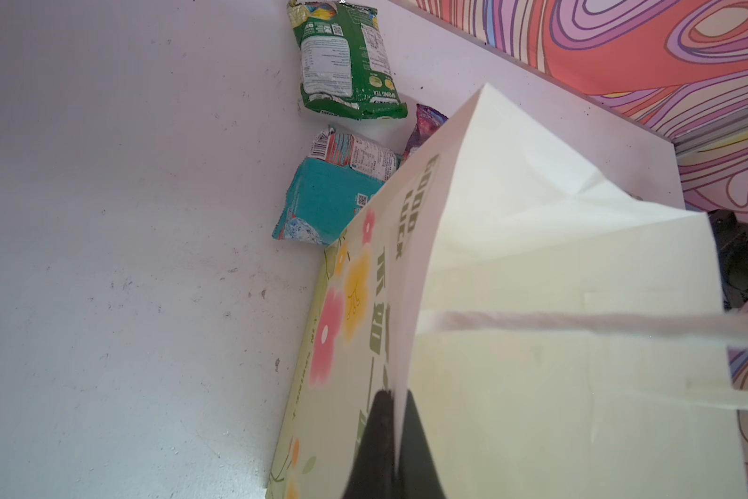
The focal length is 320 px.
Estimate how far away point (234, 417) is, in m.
0.275
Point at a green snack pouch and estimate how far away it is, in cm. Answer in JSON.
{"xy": [348, 78], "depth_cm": 36.0}
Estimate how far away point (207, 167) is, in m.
0.311
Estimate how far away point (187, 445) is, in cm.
25.9
